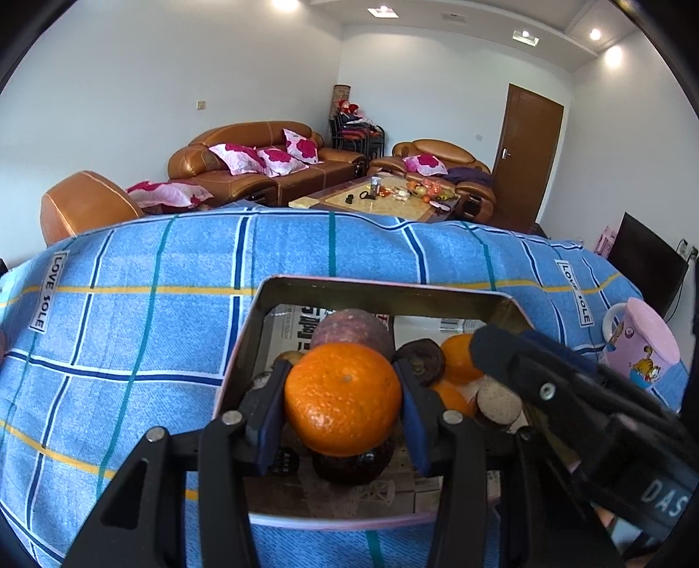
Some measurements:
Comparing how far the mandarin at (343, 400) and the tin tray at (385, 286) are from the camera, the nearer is the mandarin.
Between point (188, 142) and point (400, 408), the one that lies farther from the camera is point (188, 142).
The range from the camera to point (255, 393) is 0.092 m.
